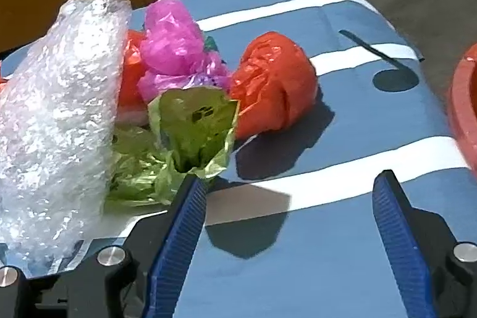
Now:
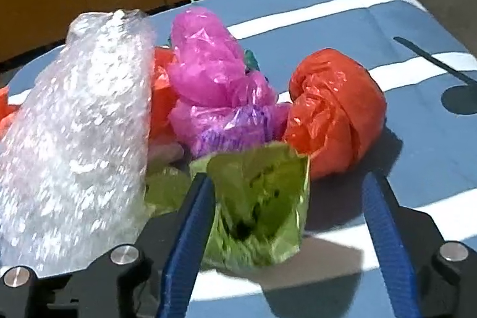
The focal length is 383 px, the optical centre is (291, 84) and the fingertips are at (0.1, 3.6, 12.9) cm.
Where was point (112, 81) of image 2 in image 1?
[93, 47]
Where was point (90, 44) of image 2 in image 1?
[77, 19]
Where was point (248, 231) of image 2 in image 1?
[191, 166]
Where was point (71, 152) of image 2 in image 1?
[55, 102]
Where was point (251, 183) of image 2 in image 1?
[194, 120]
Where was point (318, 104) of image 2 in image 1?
[255, 70]
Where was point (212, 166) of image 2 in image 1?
[163, 102]
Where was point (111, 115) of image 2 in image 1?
[90, 73]
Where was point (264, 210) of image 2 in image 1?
[205, 150]
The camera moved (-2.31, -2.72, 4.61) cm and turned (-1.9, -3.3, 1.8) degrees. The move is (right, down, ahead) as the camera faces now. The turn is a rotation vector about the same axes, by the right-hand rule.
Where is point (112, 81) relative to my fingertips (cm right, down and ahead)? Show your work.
Match in image 1: (93, 47)
Lens distortion: too large to triangulate
Estimated depth: about 19.2 cm
Right of the camera: about -9.7 cm
Down from the camera: about -0.1 cm
Offset = (right, down, depth) - fingertips = (-9.7, -0.1, 19.2) - (0.1, 3.6, 12.9) = (-9.8, -3.7, 6.3) cm
If I closed now, would that point be between the fingertips? no
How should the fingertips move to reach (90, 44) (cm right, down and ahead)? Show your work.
Match in image 1: (77, 19)
Lens distortion: too large to triangulate
Estimated depth: about 20.9 cm
Right of the camera: about -12.2 cm
Down from the camera: about -2.4 cm
Offset = (right, down, depth) - fingertips = (-12.2, -2.4, 20.9) - (0.1, 3.6, 12.9) = (-12.3, -6.0, 8.0) cm
If I closed now, would that point be between the fingertips? no
